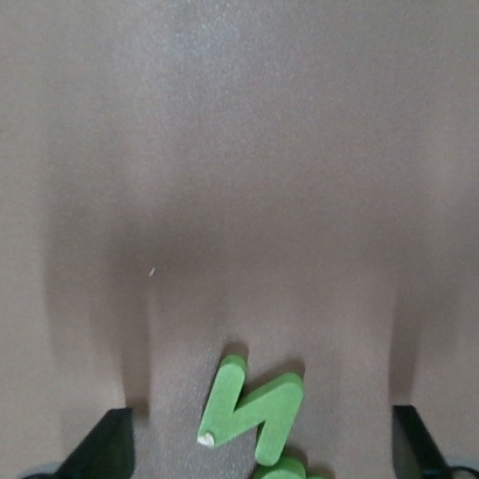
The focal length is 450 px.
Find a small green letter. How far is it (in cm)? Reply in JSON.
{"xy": [270, 409], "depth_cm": 14.9}
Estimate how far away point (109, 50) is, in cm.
13.4
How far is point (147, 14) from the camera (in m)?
0.13
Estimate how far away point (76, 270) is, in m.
0.15
